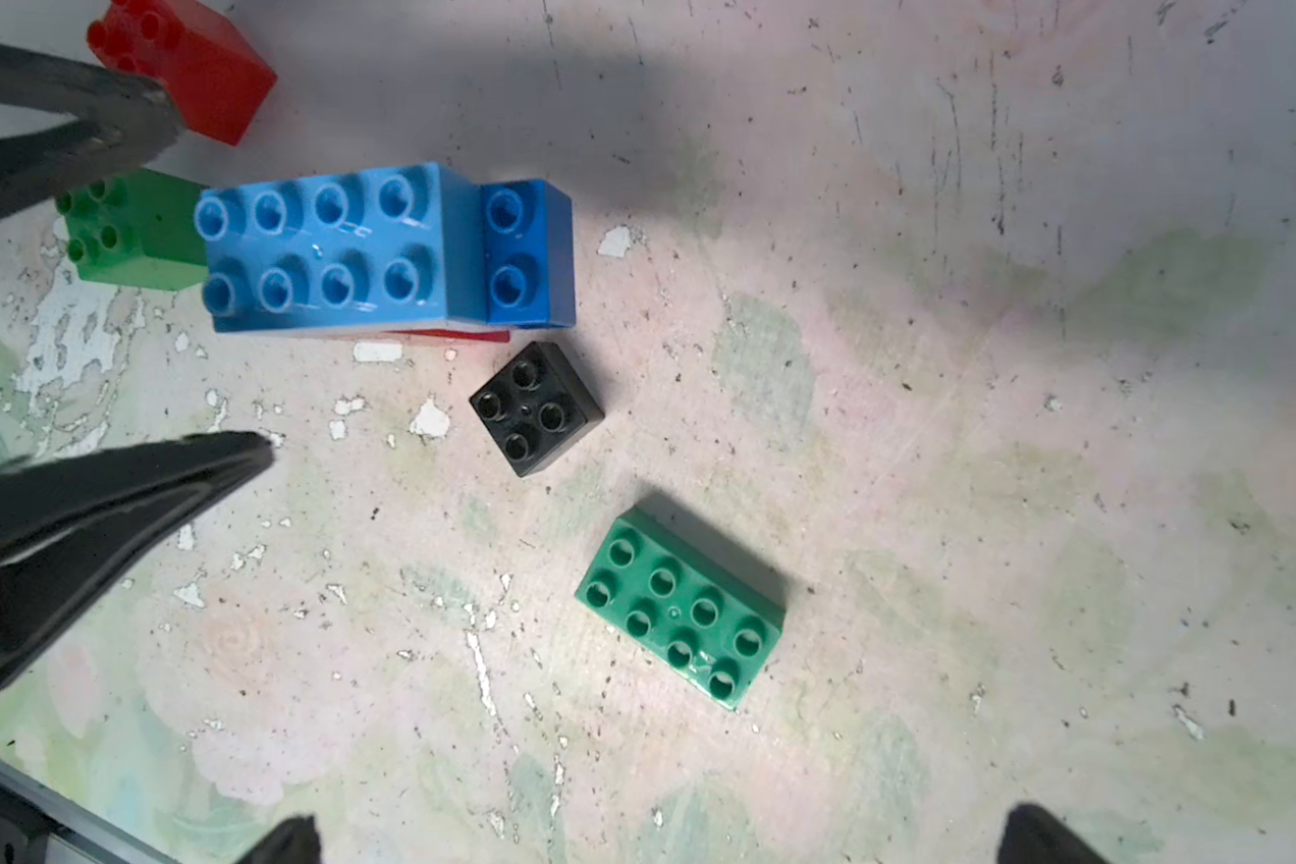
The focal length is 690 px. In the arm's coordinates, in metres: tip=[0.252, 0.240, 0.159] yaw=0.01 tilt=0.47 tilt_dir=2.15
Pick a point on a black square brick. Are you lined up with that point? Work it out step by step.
Black square brick: at (534, 407)
Where the gripper would land: (761, 571)
Error right in the picture ≈ -0.075 m
Error up in the picture ≈ 0.053 m
Picture right, in the arm's axes = (cos(yaw), sin(yaw)) = (cos(0.01), sin(0.01)) = (1.000, 0.010)
Picture up, in the arm's axes = (-sin(yaw), cos(yaw)) = (-0.010, 1.000)
Move = error right * picture right + error up * picture up = -0.075 * (1.000, 0.010) + 0.053 * (-0.010, 1.000) = (-0.076, 0.052) m
Target = tip + move = (0.252, 0.240) + (-0.076, 0.052) = (0.176, 0.292) m
Length of the move = sqrt((-0.076)^2 + 0.052^2) = 0.092 m
Lined up (within 0.02 m)? 0.092 >= 0.02, so no
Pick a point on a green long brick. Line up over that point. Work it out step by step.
Green long brick: at (677, 625)
Where the gripper would land: (761, 571)
Error right in the picture ≈ -0.026 m
Error up in the picture ≈ -0.014 m
Picture right, in the arm's axes = (cos(yaw), sin(yaw)) = (cos(0.01), sin(0.01)) = (1.000, 0.010)
Picture up, in the arm's axes = (-sin(yaw), cos(yaw)) = (-0.010, 1.000)
Move = error right * picture right + error up * picture up = -0.026 * (1.000, 0.010) + (-0.014) * (-0.010, 1.000) = (-0.026, -0.014) m
Target = tip + move = (0.252, 0.240) + (-0.026, -0.014) = (0.226, 0.226) m
Length of the move = sqrt((-0.026)^2 + (-0.014)^2) = 0.030 m
Lined up to begin with (within 0.02 m)? 0.030 >= 0.02, so no
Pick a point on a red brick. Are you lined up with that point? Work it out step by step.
Red brick: at (186, 59)
Where the gripper would land: (761, 571)
Error right in the picture ≈ -0.196 m
Error up in the picture ≈ 0.163 m
Picture right, in the arm's axes = (cos(yaw), sin(yaw)) = (cos(0.01), sin(0.01)) = (1.000, 0.010)
Picture up, in the arm's axes = (-sin(yaw), cos(yaw)) = (-0.010, 1.000)
Move = error right * picture right + error up * picture up = -0.196 * (1.000, 0.010) + 0.163 * (-0.010, 1.000) = (-0.198, 0.161) m
Target = tip + move = (0.252, 0.240) + (-0.198, 0.161) = (0.054, 0.401) m
Length of the move = sqrt((-0.198)^2 + 0.161^2) = 0.255 m
Lined up (within 0.02 m)? 0.255 >= 0.02, so no
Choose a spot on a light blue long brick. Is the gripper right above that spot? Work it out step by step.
Light blue long brick: at (332, 248)
Where the gripper would land: (761, 571)
Error right in the picture ≈ -0.087 m
Error up in the picture ≈ 0.087 m
Picture right, in the arm's axes = (cos(yaw), sin(yaw)) = (cos(0.01), sin(0.01)) = (1.000, 0.010)
Picture up, in the arm's axes = (-sin(yaw), cos(yaw)) = (-0.010, 1.000)
Move = error right * picture right + error up * picture up = -0.087 * (1.000, 0.010) + 0.087 * (-0.010, 1.000) = (-0.088, 0.086) m
Target = tip + move = (0.252, 0.240) + (-0.088, 0.086) = (0.164, 0.326) m
Length of the move = sqrt((-0.088)^2 + 0.086^2) = 0.123 m
Lined up (within 0.02 m)? 0.123 >= 0.02, so no
